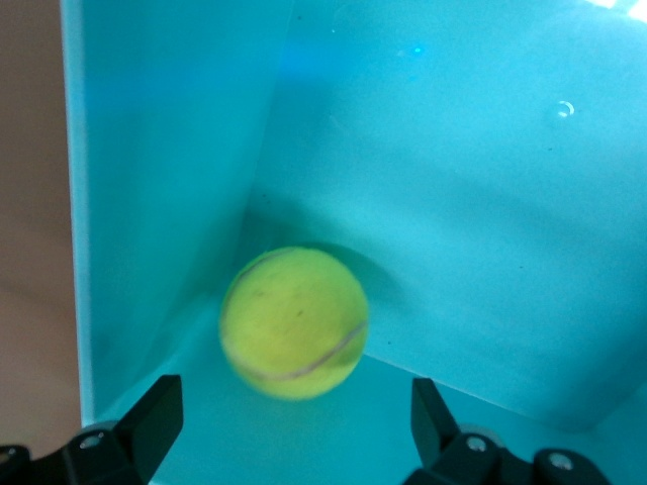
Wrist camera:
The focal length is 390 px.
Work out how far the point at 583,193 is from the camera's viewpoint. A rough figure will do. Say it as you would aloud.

One hundred sixty-two millimetres.

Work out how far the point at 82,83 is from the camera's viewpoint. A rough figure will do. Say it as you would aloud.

Seventy-five millimetres.

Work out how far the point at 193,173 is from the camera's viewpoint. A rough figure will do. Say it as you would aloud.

One hundred thirty-three millimetres.

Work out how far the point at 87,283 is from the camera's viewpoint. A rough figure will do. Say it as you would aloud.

One hundred three millimetres.

